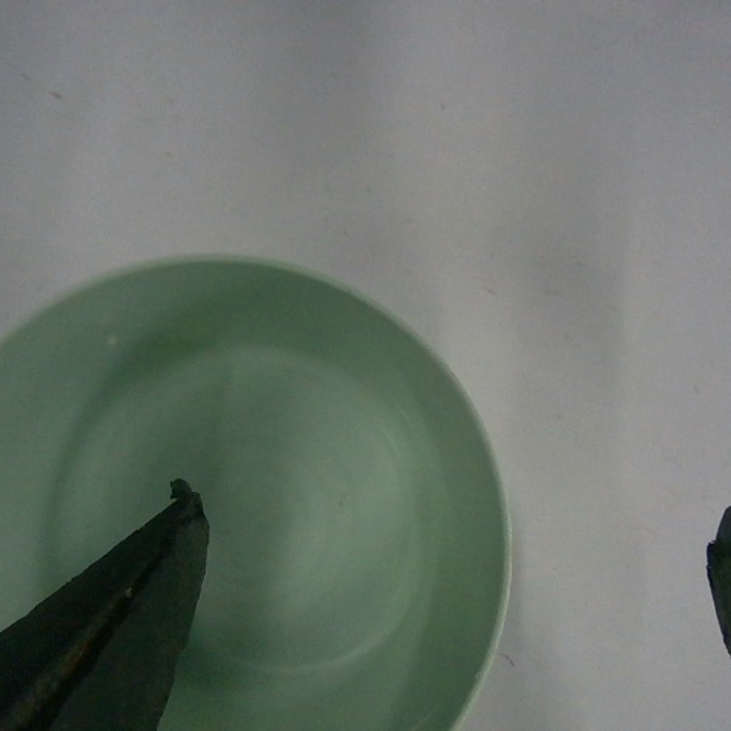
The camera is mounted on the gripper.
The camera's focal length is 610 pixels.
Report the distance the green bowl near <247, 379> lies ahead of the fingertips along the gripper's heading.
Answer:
6.1 cm
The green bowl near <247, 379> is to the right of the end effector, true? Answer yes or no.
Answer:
No
